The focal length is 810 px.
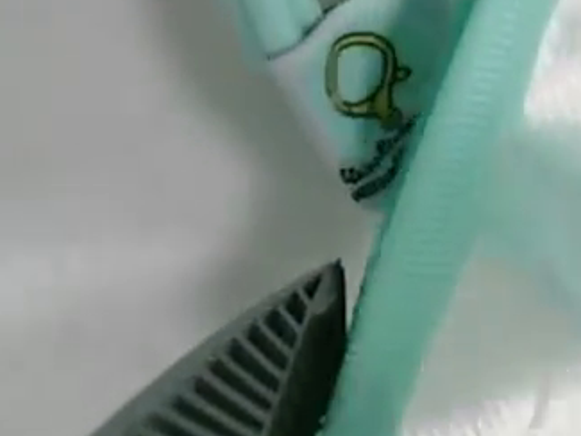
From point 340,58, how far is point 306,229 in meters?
0.040

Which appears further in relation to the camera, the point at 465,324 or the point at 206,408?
the point at 465,324

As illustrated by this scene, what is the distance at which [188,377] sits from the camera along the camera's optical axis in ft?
0.342

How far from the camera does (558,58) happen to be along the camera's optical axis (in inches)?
5.66

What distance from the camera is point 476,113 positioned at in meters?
0.112

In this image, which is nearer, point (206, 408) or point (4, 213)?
point (206, 408)

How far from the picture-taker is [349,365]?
11.8cm

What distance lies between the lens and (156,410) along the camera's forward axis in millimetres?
100

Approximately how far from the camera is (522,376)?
15.5 cm

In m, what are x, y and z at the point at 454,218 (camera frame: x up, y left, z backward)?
(0.000, -0.024, -0.115)

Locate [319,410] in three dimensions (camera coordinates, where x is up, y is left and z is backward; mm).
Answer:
(-26, -4, -115)

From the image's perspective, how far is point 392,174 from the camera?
0.421 ft

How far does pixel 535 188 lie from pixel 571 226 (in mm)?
11

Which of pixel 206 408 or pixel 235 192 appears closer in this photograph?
pixel 206 408

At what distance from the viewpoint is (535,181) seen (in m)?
0.150

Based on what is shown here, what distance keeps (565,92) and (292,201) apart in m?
0.056

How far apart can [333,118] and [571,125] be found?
0.164ft

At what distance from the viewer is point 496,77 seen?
11.1 centimetres

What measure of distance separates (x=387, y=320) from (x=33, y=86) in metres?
0.075

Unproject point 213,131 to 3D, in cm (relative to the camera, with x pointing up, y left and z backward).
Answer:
(1.6, 1.4, -14.9)

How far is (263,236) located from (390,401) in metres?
0.046
